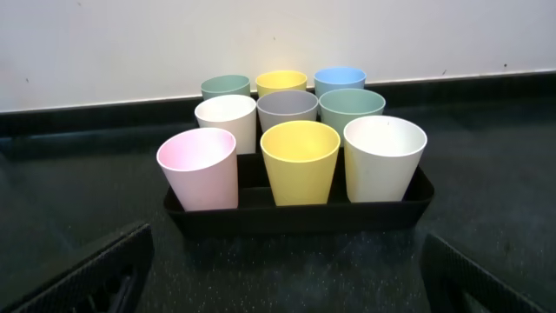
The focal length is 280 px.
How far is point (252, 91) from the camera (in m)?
0.529
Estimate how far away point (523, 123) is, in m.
0.445
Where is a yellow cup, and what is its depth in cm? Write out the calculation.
Pixel: (300, 143)
Edges: (299, 120), (303, 204)
Size in pixels = √((303 − 299)² + (204 − 120)²) = 84 px
Actual size ≈ 9.1 cm
Distance from the camera = focal length × actual size / size in pixels = 280 × 9.1 / 84 = 30.3 cm
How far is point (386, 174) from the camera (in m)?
0.268
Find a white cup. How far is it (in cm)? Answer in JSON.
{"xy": [385, 138], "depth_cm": 31.6}
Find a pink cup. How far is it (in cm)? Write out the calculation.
Pixel: (195, 155)
Edges: (195, 130), (199, 210)
Size in pixels = √((199 − 195)² + (210 − 130)²) = 80 px
Actual size ≈ 9.1 cm
Distance from the camera = focal length × actual size / size in pixels = 280 × 9.1 / 80 = 31.9 cm
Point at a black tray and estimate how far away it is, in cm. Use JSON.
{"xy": [340, 216], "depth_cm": 28.3}
